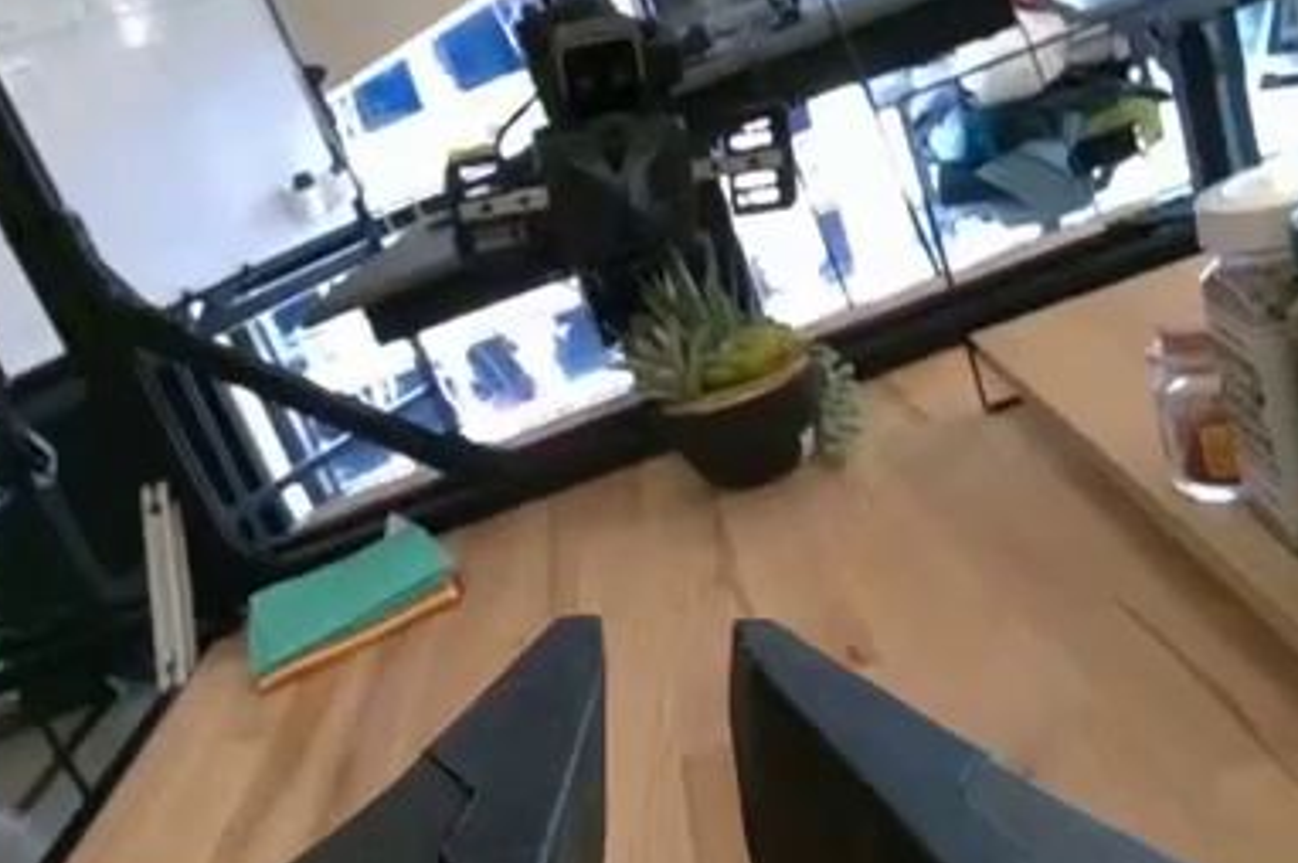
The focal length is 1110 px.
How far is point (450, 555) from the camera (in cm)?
70.0
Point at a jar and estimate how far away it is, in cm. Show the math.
Pixel: (1184, 361)
Edge pixels: (1176, 331), (1210, 501)
Apparent size = √((1210 − 1176)² + (501 − 331)²) = 173 px
Actual size ≈ 6.0 cm
Distance from the camera = focal length × actual size ÷ apparent size = 1110 × 6.0 ÷ 173 = 38.5 cm
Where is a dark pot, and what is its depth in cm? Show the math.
Pixel: (739, 433)
Edge pixels: (684, 457), (816, 410)
Apparent size = √((816 − 684)² + (457 − 410)²) = 140 px
Actual size ≈ 8.0 cm
Distance from the camera = focal length × actual size ÷ apparent size = 1110 × 8.0 ÷ 140 = 63.4 cm
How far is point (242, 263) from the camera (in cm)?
329.3
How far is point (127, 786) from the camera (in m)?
0.60
